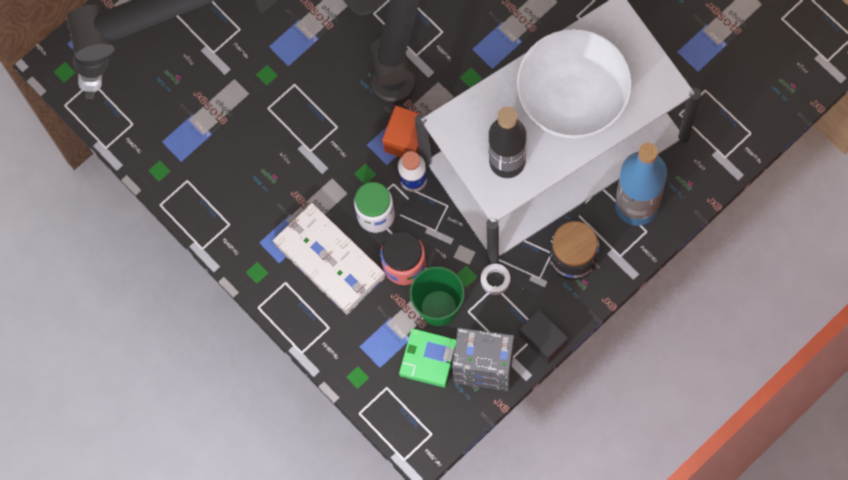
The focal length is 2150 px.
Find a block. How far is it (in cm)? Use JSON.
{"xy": [543, 336], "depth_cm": 360.0}
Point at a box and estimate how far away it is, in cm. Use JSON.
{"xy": [428, 358], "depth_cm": 362.7}
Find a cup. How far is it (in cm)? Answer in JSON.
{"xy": [437, 295], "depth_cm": 367.9}
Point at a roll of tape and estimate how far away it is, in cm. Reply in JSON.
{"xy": [495, 269], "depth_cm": 367.4}
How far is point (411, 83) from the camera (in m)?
3.749
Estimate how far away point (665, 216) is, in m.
3.705
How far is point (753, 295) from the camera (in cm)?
428.4
